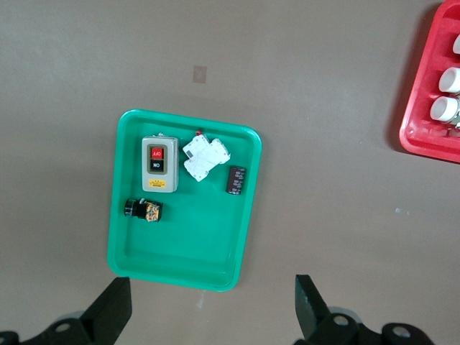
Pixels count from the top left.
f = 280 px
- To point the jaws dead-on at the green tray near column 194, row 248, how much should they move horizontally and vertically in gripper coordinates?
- Left 6.9 centimeters, down 12.3 centimeters.
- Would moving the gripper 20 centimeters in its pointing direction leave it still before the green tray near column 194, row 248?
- Yes.
